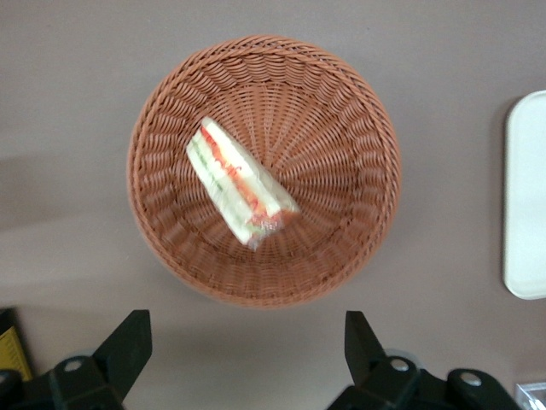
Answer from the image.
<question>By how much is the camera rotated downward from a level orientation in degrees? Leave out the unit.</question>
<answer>76</answer>
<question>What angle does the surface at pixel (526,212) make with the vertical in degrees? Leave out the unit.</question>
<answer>90</answer>
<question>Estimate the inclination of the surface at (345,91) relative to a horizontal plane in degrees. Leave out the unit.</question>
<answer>67</answer>
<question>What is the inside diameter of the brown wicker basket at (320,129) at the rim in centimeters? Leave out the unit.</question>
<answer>27.3</answer>
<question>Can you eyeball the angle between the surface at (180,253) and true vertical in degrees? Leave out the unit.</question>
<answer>30</answer>
